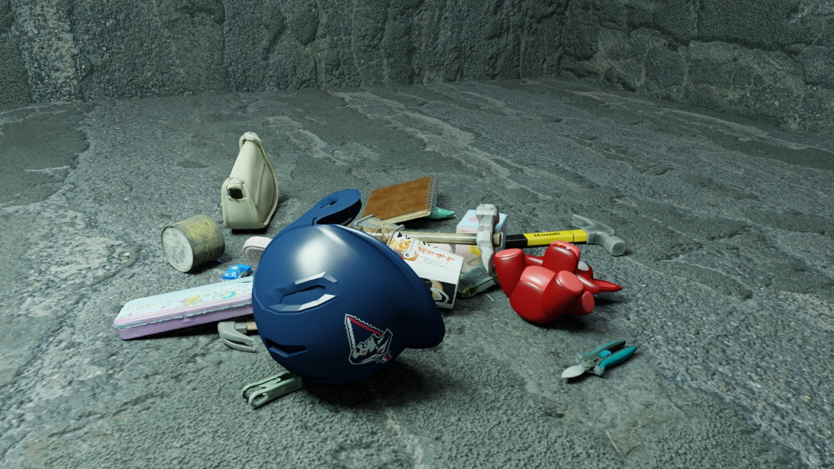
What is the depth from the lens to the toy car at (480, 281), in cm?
104.9
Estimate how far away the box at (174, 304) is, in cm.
90.6
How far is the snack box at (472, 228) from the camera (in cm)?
112.6
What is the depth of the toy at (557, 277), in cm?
98.4
